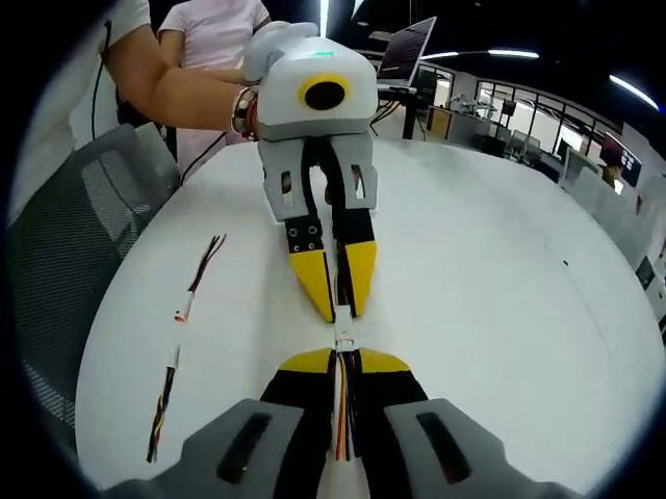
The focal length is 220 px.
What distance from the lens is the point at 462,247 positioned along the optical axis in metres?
0.204

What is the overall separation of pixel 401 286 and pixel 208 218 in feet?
0.746

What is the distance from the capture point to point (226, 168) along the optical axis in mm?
355

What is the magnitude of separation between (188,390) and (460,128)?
477.4 centimetres

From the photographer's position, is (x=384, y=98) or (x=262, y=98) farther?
(x=384, y=98)

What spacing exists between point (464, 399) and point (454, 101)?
5.315 meters

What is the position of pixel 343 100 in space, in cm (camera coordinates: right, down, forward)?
(0.2, -9.0, 10.7)

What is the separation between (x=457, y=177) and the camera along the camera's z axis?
35.9cm

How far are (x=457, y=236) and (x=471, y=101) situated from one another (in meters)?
5.396

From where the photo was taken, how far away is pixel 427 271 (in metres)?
0.179

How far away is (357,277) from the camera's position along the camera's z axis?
0.139 metres

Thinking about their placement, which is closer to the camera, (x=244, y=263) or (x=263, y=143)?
(x=263, y=143)

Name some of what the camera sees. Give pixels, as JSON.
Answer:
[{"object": "grey mesh chair", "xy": [73, 239]}]

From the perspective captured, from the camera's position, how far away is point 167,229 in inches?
8.51

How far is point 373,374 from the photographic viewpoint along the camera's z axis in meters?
0.079

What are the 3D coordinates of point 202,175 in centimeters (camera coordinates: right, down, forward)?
(-26.0, -14.7, 33.9)

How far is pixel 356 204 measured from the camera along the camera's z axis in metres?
0.143

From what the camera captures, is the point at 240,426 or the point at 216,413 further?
the point at 216,413
